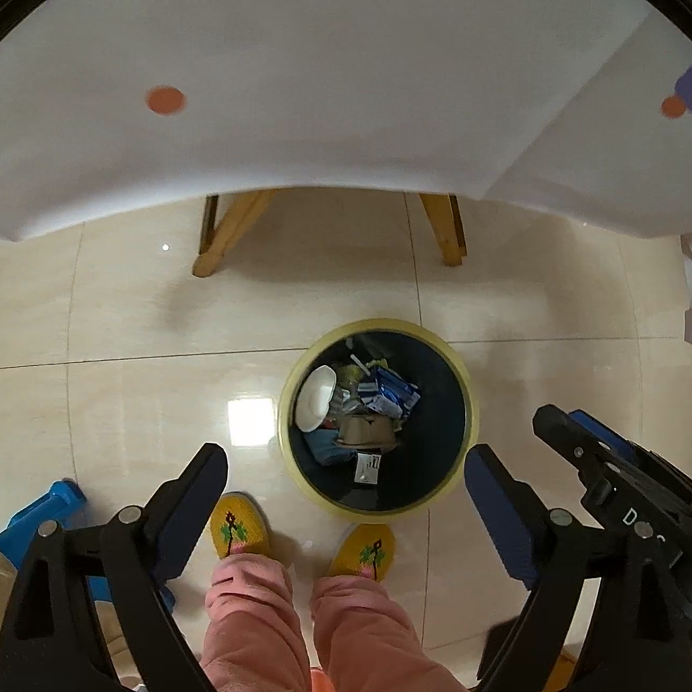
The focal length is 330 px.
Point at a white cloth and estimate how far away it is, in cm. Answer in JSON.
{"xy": [317, 106], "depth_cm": 7.7}
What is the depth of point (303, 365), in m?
0.35
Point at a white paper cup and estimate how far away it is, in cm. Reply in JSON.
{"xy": [317, 397], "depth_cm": 42.9}
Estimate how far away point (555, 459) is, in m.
0.65
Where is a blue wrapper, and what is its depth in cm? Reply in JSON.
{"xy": [390, 393], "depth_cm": 51.1}
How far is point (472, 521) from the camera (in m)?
0.61
